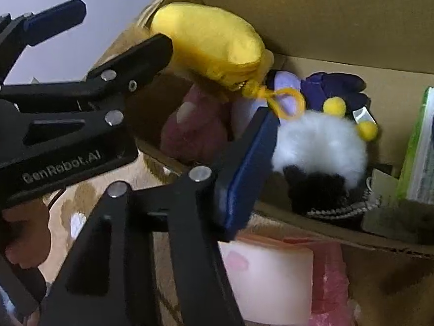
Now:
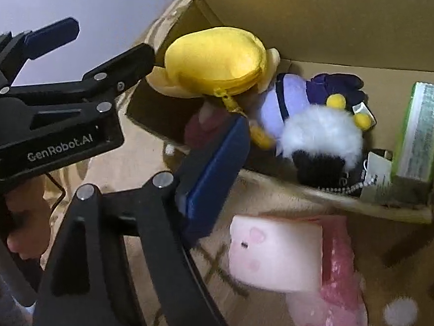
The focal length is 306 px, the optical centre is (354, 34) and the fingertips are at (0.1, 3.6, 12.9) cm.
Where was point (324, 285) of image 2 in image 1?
[314, 314]
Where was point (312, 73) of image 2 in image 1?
[308, 72]
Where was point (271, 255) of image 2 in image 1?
[254, 282]
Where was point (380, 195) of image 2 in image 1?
[384, 219]
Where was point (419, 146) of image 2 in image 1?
[433, 164]
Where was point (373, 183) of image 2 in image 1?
[377, 206]
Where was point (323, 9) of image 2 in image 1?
out of view
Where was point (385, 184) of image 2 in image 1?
[390, 206]
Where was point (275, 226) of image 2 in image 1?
[259, 251]
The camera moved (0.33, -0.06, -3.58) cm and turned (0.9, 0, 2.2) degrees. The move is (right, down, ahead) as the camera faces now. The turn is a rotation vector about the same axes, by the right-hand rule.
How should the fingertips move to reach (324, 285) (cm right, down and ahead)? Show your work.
Same point in image 1: (314, 314)
Lens distortion: too large to triangulate
Estimated depth: about 16.4 cm
Right of the camera: about -2.2 cm
Down from the camera: about 18.0 cm
Offset = (right, down, depth) - fingertips = (-2.2, 18.0, 16.4) - (0.1, 3.6, 12.9) = (-2.3, 14.4, 3.5) cm
Between the fingers? no
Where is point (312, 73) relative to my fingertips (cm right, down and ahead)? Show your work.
Same point in image 1: (308, 72)
Lens distortion: small
Corrected for the turn = (308, 72) rotated by (-0.9, 0, -2.2) degrees = (309, 79)
Shift in y = 79 - 73 = 6 px, too small to triangulate
Estimated depth: about 31.6 cm
Right of the camera = (x - centre x) * depth / focal length = (312 - 354) * 31.6 / 306 = -4.3 cm
Down from the camera = (y - centre y) * depth / focal length = (73 - 34) * 31.6 / 306 = 4.0 cm
Offset = (right, down, depth) - fingertips = (-4.3, 4.0, 31.6) - (0.1, 3.6, 12.9) = (-4.4, 0.4, 18.7) cm
Between the fingers? no
